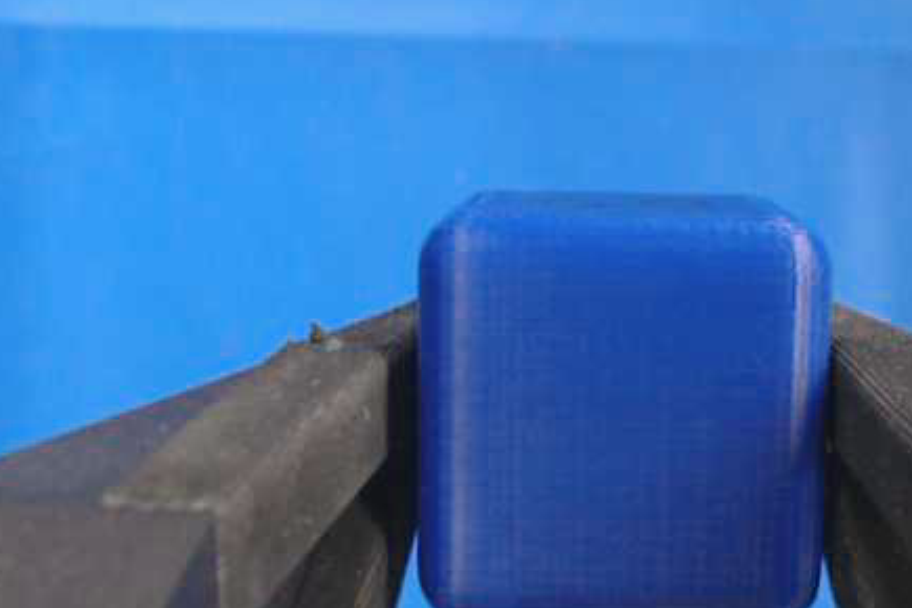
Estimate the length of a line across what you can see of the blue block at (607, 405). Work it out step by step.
Real span ≈ 4.0 cm
Opposite edges: (419, 404), (821, 407)
Apparent span = √((821 - 419)² + (407 - 404)²) = 402 px
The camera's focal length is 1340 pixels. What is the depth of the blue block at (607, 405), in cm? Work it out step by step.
Distance = focal length × real span / apparent span = 1340 × 4.0 / 402 = 13.3 cm
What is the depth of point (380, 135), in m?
0.363
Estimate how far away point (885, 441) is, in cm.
12.0
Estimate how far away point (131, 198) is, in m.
0.358
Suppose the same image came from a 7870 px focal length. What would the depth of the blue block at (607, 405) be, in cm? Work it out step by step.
Distance = focal length × real span / apparent span = 7870 × 4.0 / 402 = 78.3 cm
